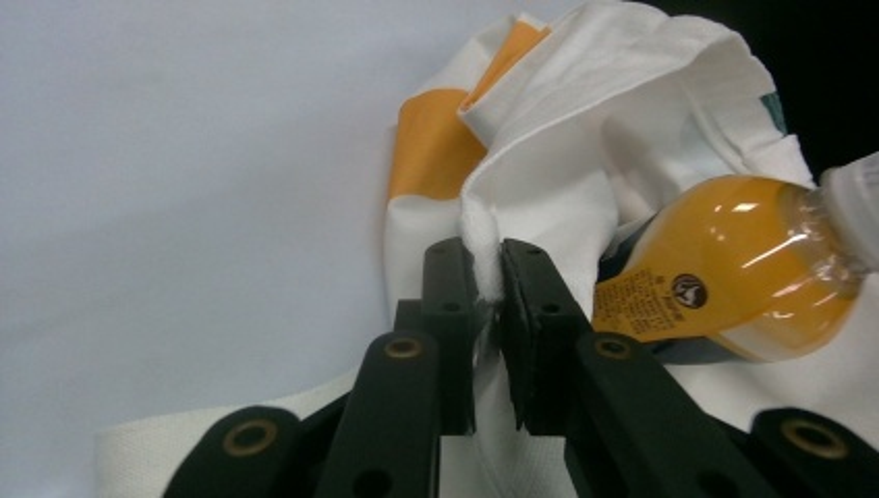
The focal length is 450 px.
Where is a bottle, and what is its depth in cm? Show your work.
Location: (741, 270)
Edge pixels: (726, 176), (753, 359)
Size in pixels = √((753 - 726)² + (359 - 176)²) = 185 px
Physical size ≈ 5.5 cm
Distance from the camera = focal length × physical size / size in pixels = 450 × 5.5 / 185 = 13.4 cm
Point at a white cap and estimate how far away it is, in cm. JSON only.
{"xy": [851, 181], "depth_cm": 11.1}
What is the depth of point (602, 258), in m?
0.169
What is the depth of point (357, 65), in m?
0.262
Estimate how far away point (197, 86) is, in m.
0.214
